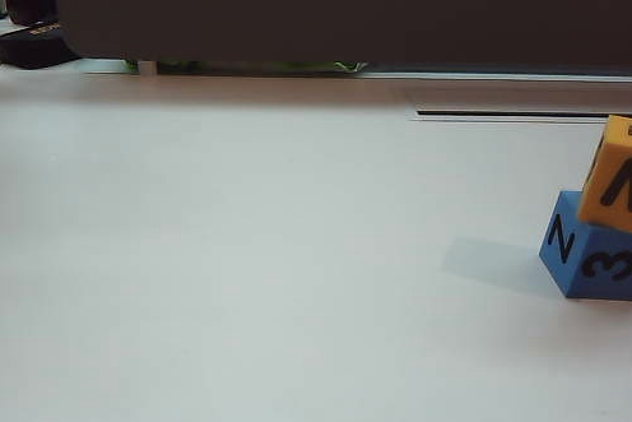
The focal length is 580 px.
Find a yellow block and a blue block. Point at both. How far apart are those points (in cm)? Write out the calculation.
Yellow block: at (614, 202), depth ~ 33.0 cm
Blue block: at (594, 261), depth ~ 34.9 cm
Difference in the image plane ~ 3.4 cm
Depth difference = 34.9 - 33.0 = 1.9 cm
Total distance = sqrt(difference in the image plane**2 + depth difference**2) = sqrt(3.4**2 + 1.9**2) = 3.9 cm
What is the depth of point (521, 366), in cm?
31.3
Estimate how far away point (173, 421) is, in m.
0.28
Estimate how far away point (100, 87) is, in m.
0.70
